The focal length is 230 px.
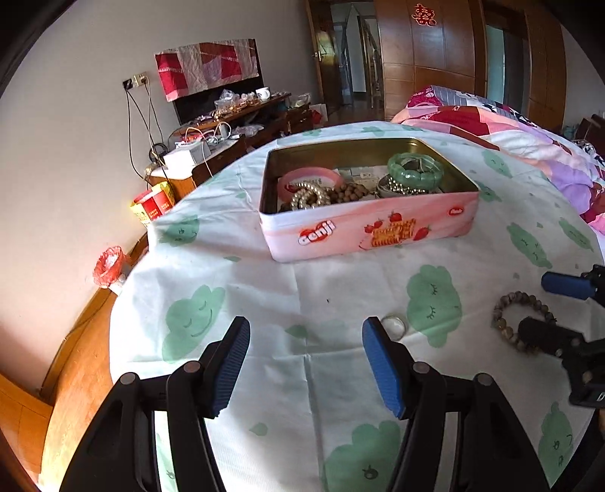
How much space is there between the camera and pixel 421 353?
0.396ft

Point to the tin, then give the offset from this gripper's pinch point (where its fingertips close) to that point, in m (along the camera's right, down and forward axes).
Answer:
(362, 226), offset (0.044, -0.060, 0.039)

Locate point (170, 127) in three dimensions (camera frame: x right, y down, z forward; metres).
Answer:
(-0.845, -0.837, 1.109)

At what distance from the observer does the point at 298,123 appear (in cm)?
168.7

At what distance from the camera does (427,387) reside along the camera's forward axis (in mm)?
61

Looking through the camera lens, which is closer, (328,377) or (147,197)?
(328,377)

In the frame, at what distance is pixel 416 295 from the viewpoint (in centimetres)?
15.1

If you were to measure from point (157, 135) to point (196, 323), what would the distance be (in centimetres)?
146.7

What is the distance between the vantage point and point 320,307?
15.4cm

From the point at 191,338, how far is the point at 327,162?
25.2 centimetres

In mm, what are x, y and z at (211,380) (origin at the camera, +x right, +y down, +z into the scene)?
(-32, 42, 69)

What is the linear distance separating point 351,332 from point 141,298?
0.578 ft

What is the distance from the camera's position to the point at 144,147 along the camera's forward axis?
1.010 metres

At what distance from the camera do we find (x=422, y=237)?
18.2 centimetres

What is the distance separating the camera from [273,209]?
0.214m

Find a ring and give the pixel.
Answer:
[394,324]

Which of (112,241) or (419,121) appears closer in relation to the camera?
(419,121)

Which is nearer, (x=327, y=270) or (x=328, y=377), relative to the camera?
(x=328, y=377)

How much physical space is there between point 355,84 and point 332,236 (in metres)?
5.226
